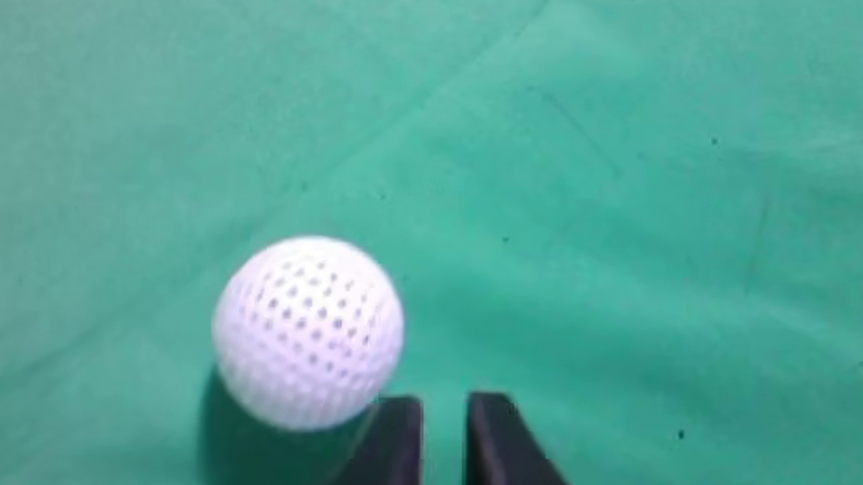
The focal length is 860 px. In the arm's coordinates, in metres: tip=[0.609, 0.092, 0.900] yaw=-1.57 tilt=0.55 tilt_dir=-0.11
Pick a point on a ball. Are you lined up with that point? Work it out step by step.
Ball: at (309, 332)
Where the gripper would land: (421, 430)
Offset right in the picture ≈ -0.024 m
Offset up in the picture ≈ 0.020 m
Picture right, in the arm's axes = (cos(yaw), sin(yaw)) = (cos(-1.57), sin(-1.57)) = (0.001, -1.000)
Picture up, in the arm's axes = (-sin(yaw), cos(yaw)) = (1.000, 0.001)
Move = offset right × picture right + offset up × picture up = -0.024 × (0.001, -1.000) + 0.020 × (1.000, 0.001) = (0.020, 0.024) m
Goal = tip + move = (0.609, 0.092) + (0.020, 0.024) = (0.629, 0.116) m
Length of the move = √(0.020² + 0.024²) = 0.031 m
Lined up (within 0.02 m)? 0.031 ≥ 0.02, so no
